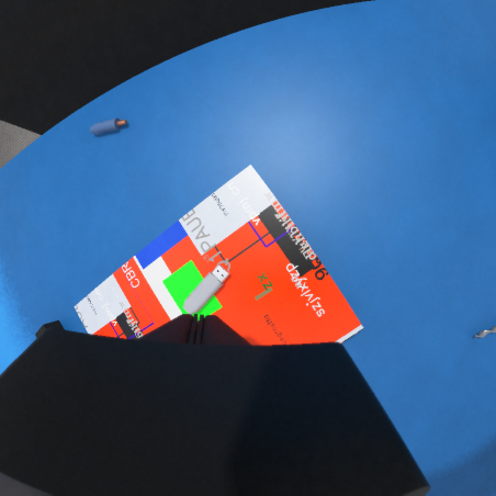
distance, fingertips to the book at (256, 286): 8 cm
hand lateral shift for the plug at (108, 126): left 11 cm
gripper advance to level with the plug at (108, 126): 16 cm
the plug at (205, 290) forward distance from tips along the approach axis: 7 cm
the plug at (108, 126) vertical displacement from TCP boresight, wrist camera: up 13 cm
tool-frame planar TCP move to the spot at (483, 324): right 25 cm and down 5 cm
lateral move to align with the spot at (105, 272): left 11 cm
